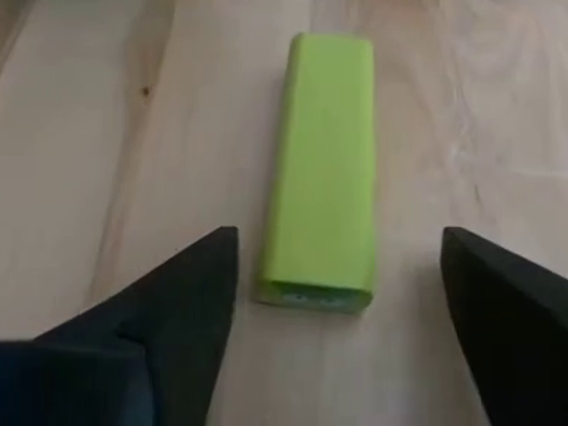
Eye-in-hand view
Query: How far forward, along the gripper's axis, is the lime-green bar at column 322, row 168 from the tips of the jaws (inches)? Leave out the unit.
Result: 0.4
